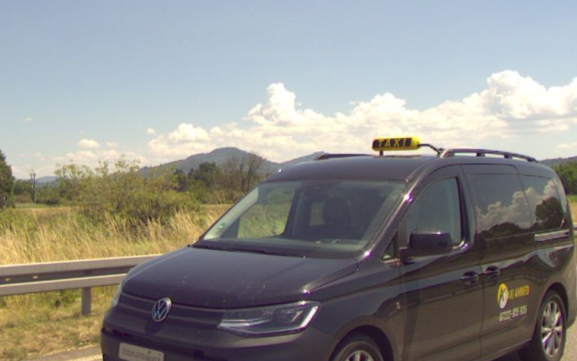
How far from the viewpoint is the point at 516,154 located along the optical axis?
6.69 m

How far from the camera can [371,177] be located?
5.70 meters

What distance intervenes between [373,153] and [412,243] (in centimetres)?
143

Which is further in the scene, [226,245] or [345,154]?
[345,154]

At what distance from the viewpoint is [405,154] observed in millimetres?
6364

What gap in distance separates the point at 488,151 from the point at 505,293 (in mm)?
1192

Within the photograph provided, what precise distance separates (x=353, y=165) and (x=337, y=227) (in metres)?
0.80

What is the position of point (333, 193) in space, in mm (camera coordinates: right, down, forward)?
(395, 117, 6888)

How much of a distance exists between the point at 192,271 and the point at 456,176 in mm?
2082

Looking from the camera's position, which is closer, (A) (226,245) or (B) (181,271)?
(B) (181,271)

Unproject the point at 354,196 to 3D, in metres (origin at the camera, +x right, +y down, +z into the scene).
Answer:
(0.55, 0.13, 6.54)

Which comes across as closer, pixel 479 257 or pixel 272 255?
pixel 272 255

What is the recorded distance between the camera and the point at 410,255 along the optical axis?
4.85 metres

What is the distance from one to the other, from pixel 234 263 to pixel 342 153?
2240 millimetres

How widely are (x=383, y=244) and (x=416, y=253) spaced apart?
0.29 m

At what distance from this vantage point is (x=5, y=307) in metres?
9.18

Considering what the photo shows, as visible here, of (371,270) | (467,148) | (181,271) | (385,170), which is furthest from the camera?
(467,148)

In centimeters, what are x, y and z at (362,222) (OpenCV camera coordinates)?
(62, 36, 652)

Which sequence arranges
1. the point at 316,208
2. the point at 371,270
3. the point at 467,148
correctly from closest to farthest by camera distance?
the point at 371,270 < the point at 467,148 < the point at 316,208

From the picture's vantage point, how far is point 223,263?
494 cm

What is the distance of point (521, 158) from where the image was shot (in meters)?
6.65

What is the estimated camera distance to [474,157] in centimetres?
593

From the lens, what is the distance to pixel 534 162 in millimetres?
6648
